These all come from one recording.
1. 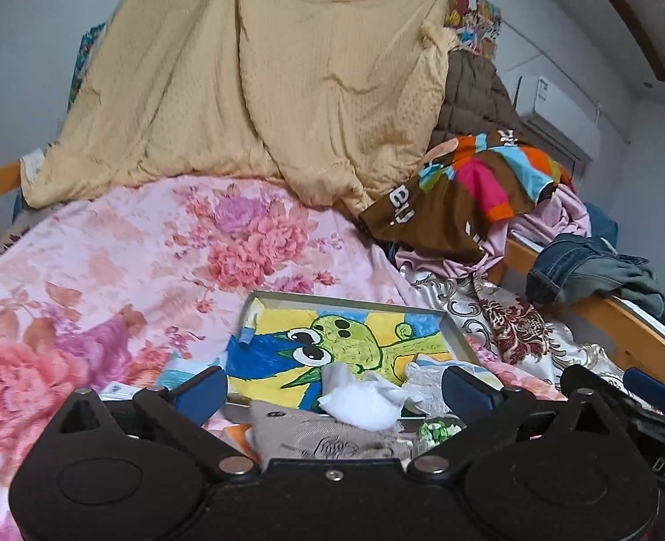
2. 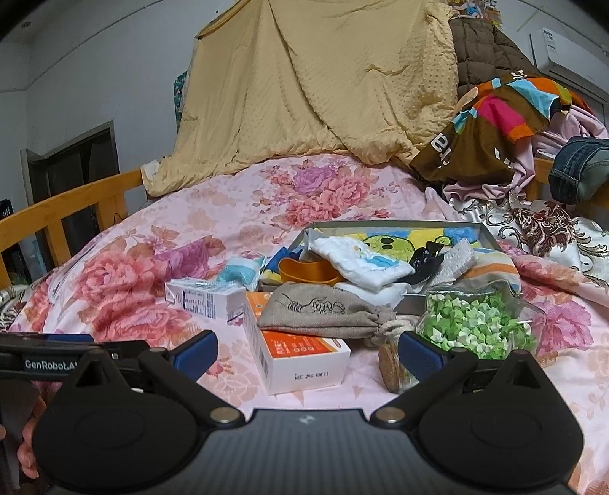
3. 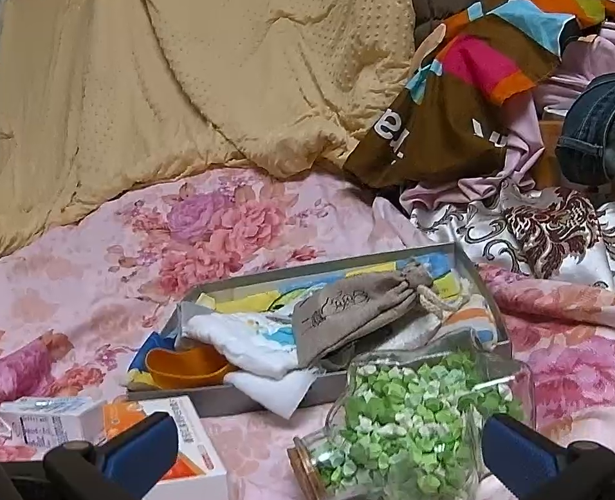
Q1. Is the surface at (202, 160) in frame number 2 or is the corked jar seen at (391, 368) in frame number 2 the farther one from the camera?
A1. the surface at (202, 160) in frame number 2

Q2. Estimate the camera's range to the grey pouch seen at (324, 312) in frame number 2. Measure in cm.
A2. around 28.9 cm

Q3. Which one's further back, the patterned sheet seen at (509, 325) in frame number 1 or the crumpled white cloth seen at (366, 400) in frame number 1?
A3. the patterned sheet

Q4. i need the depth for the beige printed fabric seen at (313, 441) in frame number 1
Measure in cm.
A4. around 22.9 cm

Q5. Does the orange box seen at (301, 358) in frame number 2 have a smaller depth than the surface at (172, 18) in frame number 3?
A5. yep

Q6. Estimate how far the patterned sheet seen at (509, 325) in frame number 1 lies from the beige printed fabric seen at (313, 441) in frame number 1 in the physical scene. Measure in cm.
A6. around 43.5 cm

